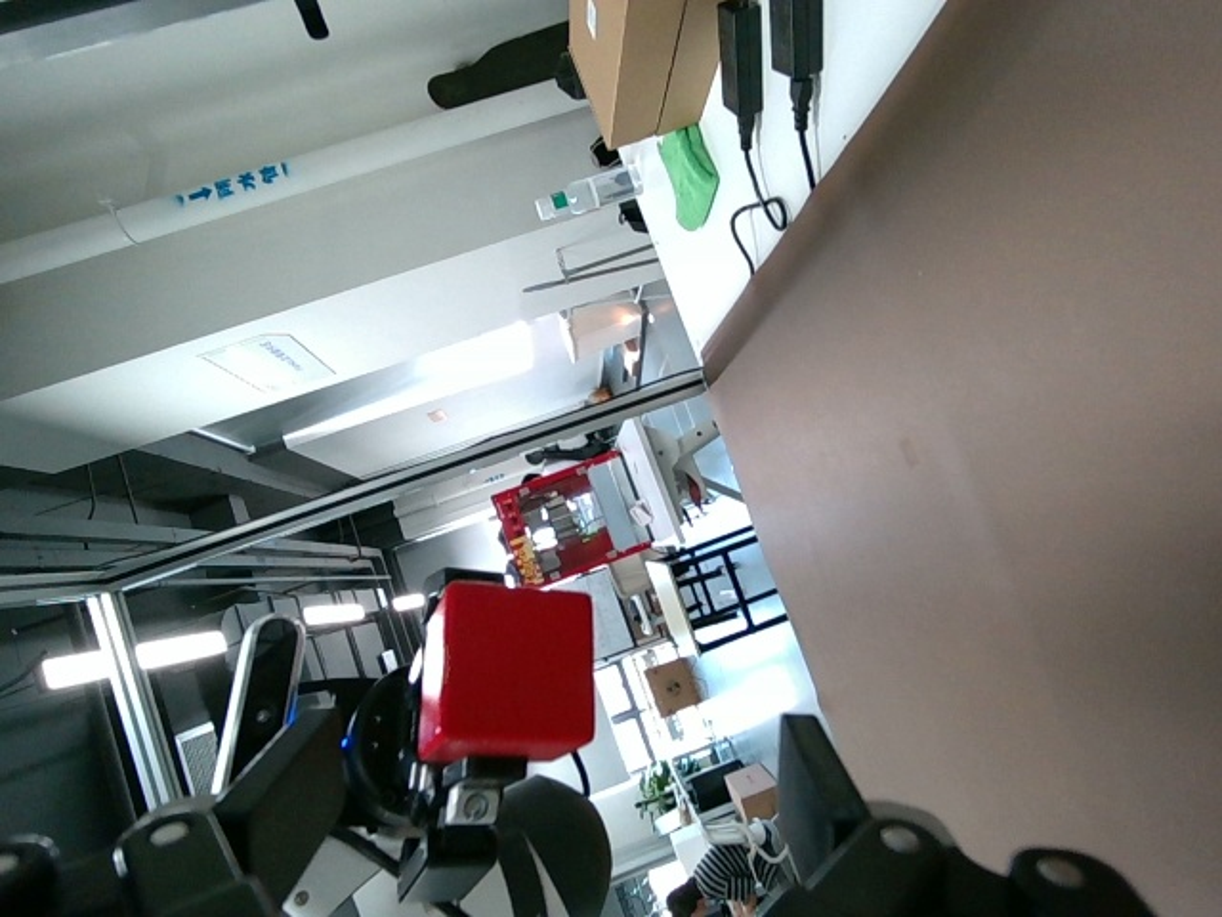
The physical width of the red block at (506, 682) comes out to 5 cm.
